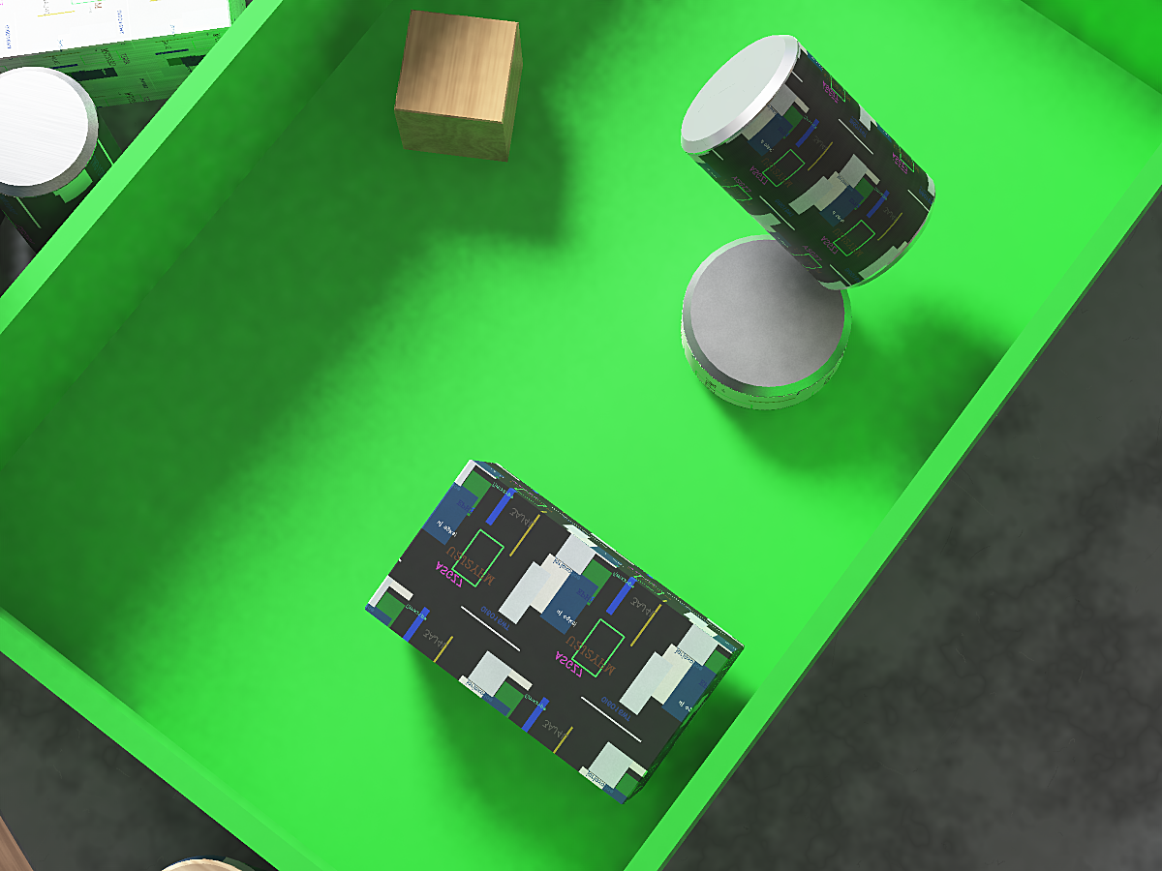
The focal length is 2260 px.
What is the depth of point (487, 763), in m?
1.11
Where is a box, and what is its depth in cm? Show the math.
Position in the image: (554, 628)
Edges: (419, 530), (686, 727)
Size in the image = √((686 - 419)² + (727 - 530)²) = 332 px
Real size ≈ 15.5 cm
Depth = focal length × real size / size in the image = 2260 × 15.5 / 332 = 105.5 cm
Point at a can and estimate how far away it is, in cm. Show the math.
Position in the image: (809, 163)
Edges: (717, 72), (901, 256)
Size in the image = √((901 - 717)² + (256 - 72)²) = 260 px
Real size ≈ 12.6 cm
Depth = focal length × real size / size in the image = 2260 × 12.6 / 260 = 109.5 cm
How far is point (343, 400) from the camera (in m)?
1.16
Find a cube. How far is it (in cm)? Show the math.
Position in the image: (459, 85)
Edges: (450, 153), (467, 16)
Size in the image = √((467 - 450)² + (153 - 16)²) = 138 px
Real size ≈ 7.3 cm
Depth = focal length × real size / size in the image = 2260 × 7.3 / 138 = 119.6 cm
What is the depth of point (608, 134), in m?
1.19
